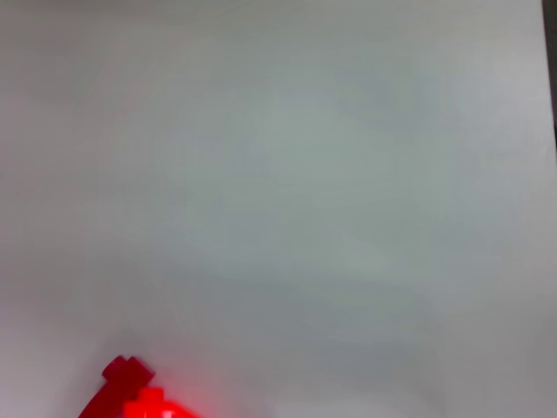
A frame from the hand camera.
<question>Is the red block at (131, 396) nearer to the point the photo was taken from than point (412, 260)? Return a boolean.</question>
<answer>True</answer>
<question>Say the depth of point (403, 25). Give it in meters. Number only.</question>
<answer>0.243</answer>
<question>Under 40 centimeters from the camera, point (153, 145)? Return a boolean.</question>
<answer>True</answer>
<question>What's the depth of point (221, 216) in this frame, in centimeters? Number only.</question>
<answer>21.0</answer>
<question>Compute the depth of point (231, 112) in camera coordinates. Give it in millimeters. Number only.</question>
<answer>223</answer>
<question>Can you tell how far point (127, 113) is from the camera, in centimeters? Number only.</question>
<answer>21.9</answer>
